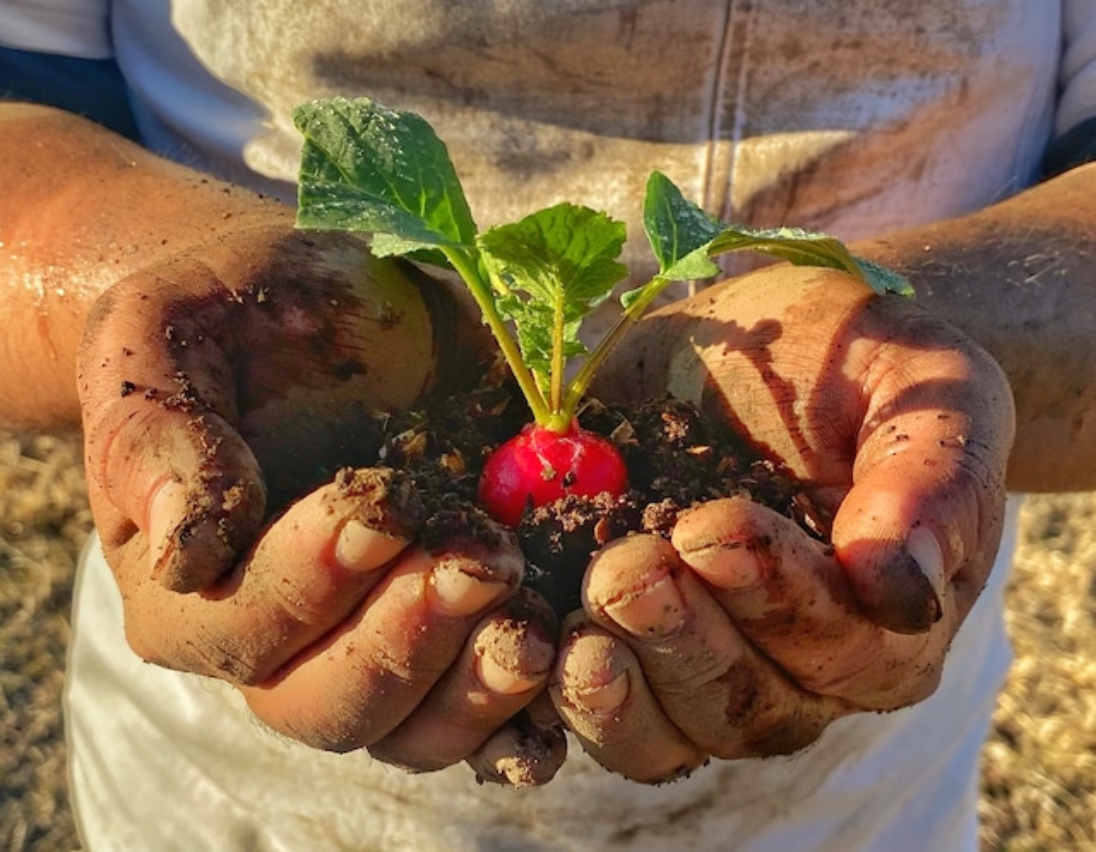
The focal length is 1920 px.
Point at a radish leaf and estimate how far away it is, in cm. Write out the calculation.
Position in the image: (553, 281)
Edge pixels: (542, 390), (565, 204)
Apparent span = √((565 - 542)² + (390 - 204)²) = 187 px
Real span ≈ 4.0 cm
Depth = focal length · real span / apparent span = 1920 · 4.0 / 187 = 41.1 cm
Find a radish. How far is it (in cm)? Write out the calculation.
Position in the image: (524, 278)
Edge pixels: (303, 154), (910, 293)
Apparent span = √((910 - 303)² + (293 - 154)²) = 623 px
Real span ≈ 13.2 cm
Depth = focal length · real span / apparent span = 1920 · 13.2 / 623 = 40.7 cm
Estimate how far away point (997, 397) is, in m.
0.394
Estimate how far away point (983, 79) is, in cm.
48.4
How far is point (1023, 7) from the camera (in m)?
0.481
